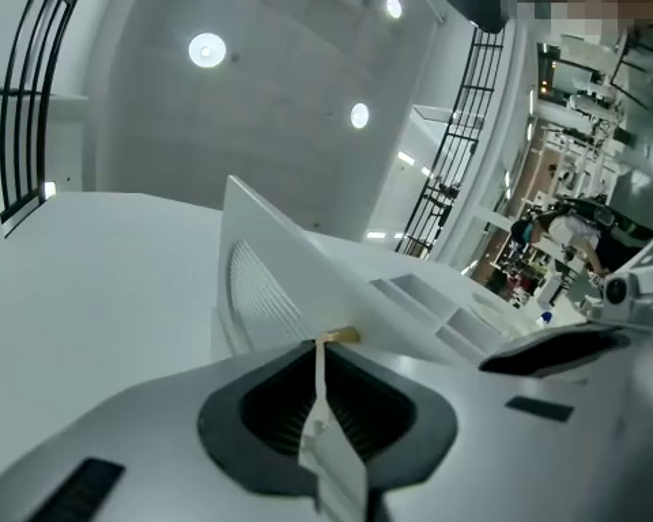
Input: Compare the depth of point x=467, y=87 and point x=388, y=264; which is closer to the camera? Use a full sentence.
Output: Between point x=467, y=87 and point x=388, y=264, the one that comes first in depth is point x=388, y=264.
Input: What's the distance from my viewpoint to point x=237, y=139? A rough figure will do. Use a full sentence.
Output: The image puts point x=237, y=139 at a depth of 3.7 metres.
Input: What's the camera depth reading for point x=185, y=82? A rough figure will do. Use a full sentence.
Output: Looking through the camera, point x=185, y=82 is about 2.4 metres away.
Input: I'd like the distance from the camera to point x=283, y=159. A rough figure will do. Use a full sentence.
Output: Seen from the camera, point x=283, y=159 lies at a depth of 4.6 metres.
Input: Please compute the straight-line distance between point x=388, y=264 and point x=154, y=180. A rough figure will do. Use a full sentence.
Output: A straight line from point x=388, y=264 to point x=154, y=180 would be 4.5 metres long.
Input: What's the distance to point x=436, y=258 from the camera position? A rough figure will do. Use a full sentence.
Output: The camera is separated from point x=436, y=258 by 4.8 metres.
